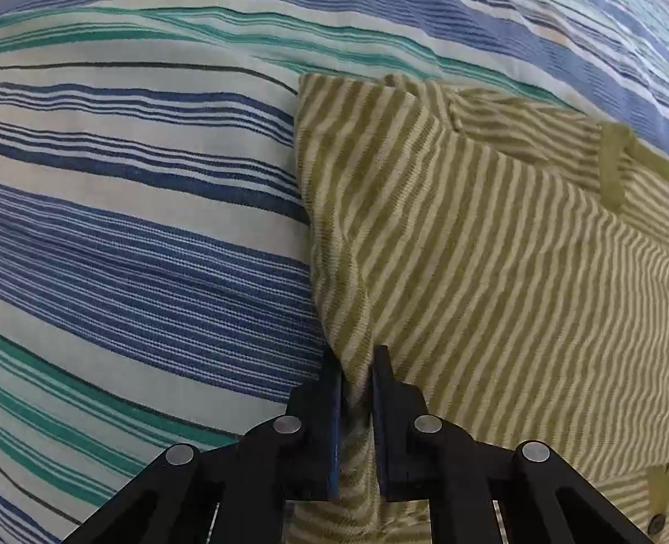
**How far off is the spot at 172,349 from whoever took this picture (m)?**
Somewhere near 0.11 meters.

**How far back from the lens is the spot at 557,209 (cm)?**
Maybe 13 centimeters.

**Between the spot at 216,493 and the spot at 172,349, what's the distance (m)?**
approx 0.06 meters

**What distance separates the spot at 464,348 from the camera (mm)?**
Roughly 118 millimeters from the viewpoint.

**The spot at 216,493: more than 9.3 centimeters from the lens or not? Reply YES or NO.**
NO

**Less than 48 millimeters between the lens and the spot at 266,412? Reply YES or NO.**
NO

